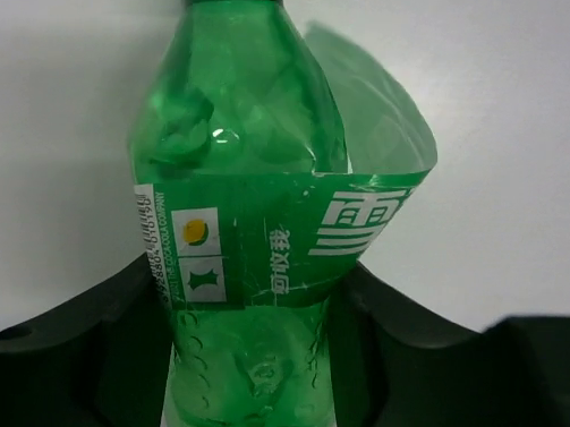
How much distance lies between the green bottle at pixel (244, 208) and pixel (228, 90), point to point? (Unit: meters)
0.024
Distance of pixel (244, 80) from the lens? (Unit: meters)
0.089
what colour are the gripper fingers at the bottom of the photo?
black
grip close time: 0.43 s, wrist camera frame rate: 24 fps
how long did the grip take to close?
0.43 s
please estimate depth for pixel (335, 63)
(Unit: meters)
0.153
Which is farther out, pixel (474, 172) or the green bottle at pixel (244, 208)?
pixel (474, 172)
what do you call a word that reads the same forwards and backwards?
a word that reads the same both ways is called a palindrome.
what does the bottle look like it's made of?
it looks like it's made of see-through plastic.
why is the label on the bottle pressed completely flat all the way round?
it isn't, part of it is peeling away
